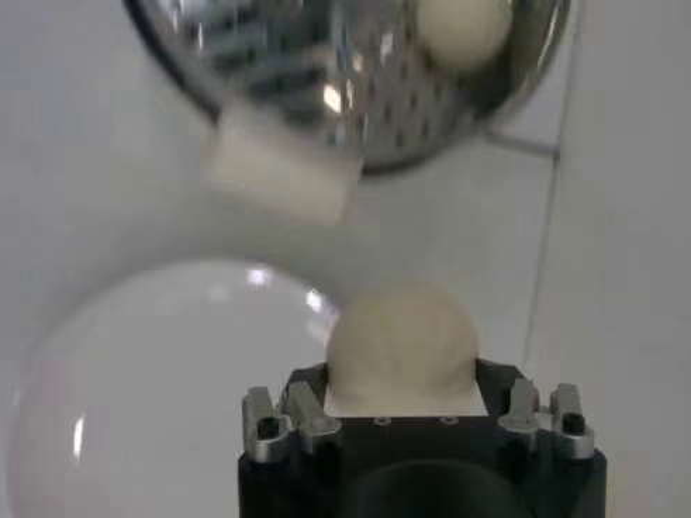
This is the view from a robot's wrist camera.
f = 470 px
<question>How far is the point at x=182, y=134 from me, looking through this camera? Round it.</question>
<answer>0.45 m</answer>
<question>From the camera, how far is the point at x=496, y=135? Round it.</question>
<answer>0.55 m</answer>
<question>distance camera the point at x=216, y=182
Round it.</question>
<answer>0.27 m</answer>
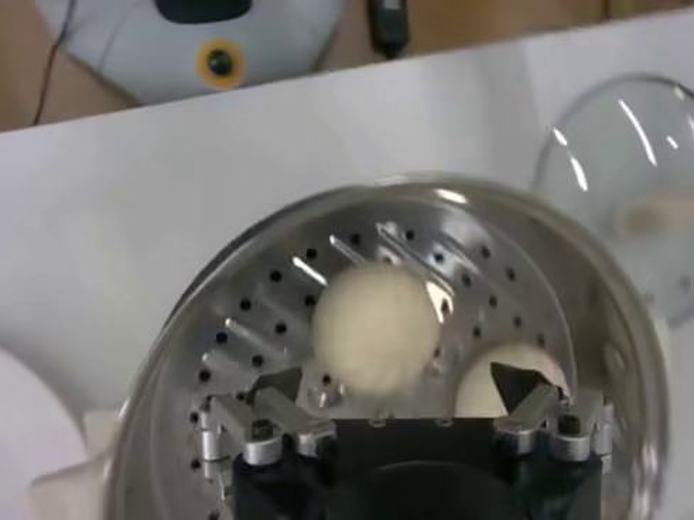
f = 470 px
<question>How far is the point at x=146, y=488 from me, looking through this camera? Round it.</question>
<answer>0.25 m</answer>
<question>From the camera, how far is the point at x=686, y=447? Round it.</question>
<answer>0.54 m</answer>
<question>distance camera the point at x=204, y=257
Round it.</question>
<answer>0.41 m</answer>
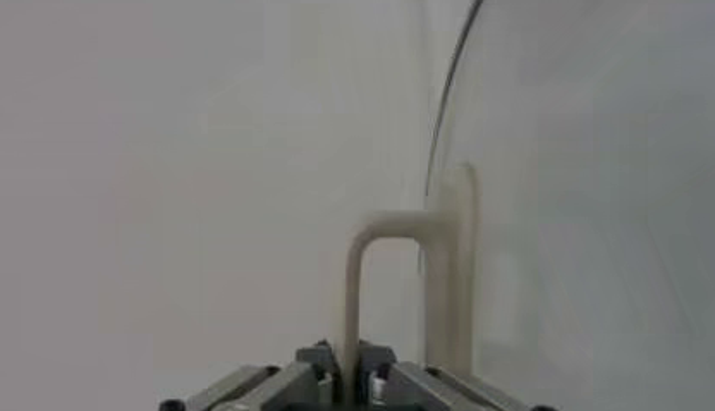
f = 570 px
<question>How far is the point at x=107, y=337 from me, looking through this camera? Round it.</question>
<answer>0.59 m</answer>
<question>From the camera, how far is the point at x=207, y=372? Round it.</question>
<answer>0.60 m</answer>
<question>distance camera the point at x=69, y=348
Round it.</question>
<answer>0.59 m</answer>
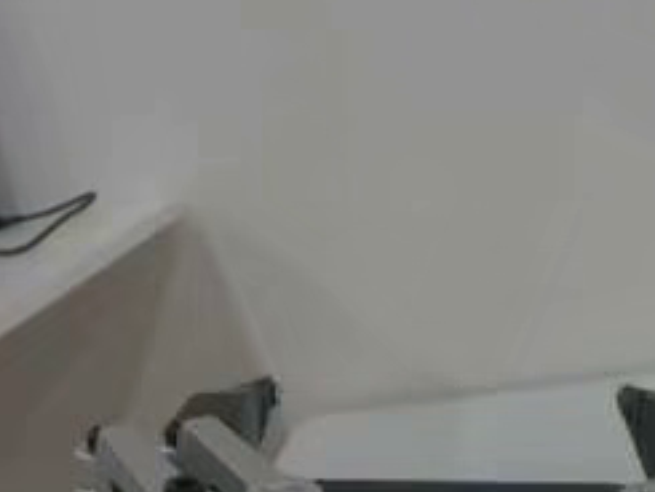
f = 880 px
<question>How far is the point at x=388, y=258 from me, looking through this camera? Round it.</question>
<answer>0.72 m</answer>
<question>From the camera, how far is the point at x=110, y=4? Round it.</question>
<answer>0.73 m</answer>
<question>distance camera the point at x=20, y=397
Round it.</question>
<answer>0.85 m</answer>
